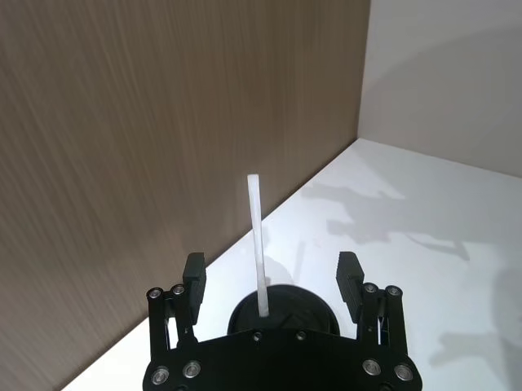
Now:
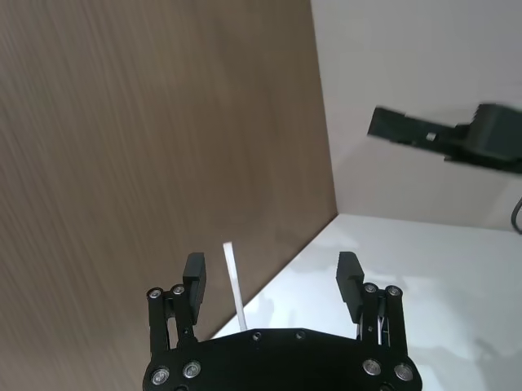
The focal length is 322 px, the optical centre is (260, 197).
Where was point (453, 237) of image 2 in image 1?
[483, 184]
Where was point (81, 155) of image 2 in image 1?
[58, 26]
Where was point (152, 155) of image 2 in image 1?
[158, 39]
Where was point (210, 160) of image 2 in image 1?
[231, 56]
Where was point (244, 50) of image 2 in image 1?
out of view
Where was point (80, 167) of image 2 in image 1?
[57, 44]
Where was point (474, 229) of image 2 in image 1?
[507, 178]
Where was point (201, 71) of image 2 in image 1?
out of view
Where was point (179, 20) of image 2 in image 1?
out of view
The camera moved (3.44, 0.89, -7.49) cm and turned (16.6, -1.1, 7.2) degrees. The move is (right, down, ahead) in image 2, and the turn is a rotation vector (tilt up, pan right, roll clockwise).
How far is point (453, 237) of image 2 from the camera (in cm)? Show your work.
In image 1: (483, 184)
Lens distortion: small
With the camera's turn undone = (483, 184) rotated by (-16.6, 1.1, -7.2) degrees = (499, 249)
Parallax in x = 499 - 453 = 46 px
Pixels from centre = 499 - 260 = 239 px
Depth = (focal length * move right - pixels from centre * move ahead) / parallax = (322 * 3.44 - 239 * (-7.49)) / 46 = (1107.68 - (-1790.11)) / 46 = 2897.79 / 46 = 63.0 cm
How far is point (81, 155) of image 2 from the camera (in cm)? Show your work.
In image 1: (58, 26)
Lens distortion: small
With the camera's turn undone = (58, 26) rotated by (-16.6, 1.1, -7.2) degrees = (72, 156)
Parallax in x = 72 - 81 = -9 px, too small to triangulate
Depth by eye: about 32.3 cm
